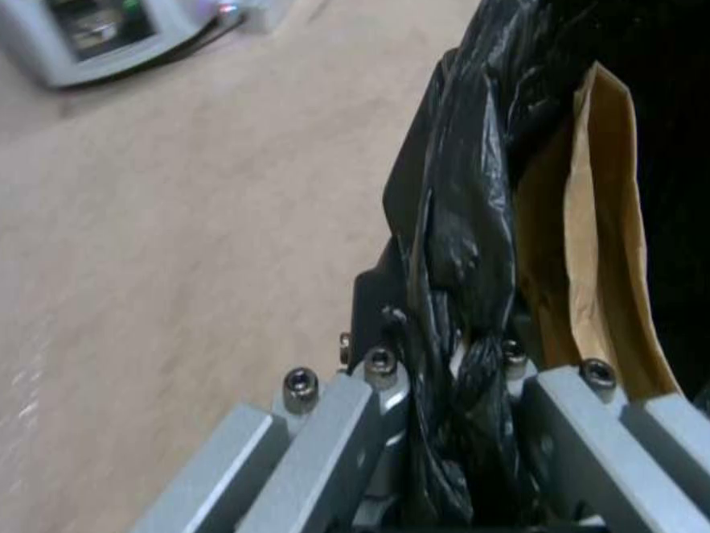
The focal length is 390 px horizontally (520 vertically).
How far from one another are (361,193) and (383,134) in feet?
0.372

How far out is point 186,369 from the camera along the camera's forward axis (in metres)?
0.507

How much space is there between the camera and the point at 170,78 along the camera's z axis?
86.1 centimetres

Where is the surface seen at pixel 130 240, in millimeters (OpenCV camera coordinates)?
(-357, -31, 638)

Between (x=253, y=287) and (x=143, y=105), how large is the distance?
47.8cm

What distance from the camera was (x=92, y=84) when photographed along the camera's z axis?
0.890m

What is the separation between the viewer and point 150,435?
1.538 feet

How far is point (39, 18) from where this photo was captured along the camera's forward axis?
0.762m

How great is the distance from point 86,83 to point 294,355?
0.759 metres

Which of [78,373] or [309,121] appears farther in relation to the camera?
[309,121]

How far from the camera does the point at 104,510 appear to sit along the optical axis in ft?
1.426

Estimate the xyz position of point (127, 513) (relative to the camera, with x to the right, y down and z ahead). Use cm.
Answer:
(-24.5, 19.9, 42.9)

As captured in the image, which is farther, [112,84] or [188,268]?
[112,84]

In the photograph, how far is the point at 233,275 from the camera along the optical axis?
572 millimetres

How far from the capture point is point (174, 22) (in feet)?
2.749

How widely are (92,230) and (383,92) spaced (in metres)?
0.532

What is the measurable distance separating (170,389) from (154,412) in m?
0.026

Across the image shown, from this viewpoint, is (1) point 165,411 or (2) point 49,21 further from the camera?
(2) point 49,21

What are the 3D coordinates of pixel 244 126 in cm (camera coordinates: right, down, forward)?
(-20.4, -19.4, 74.2)

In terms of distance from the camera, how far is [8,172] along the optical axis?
30.74 inches

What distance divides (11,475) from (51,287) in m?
0.220
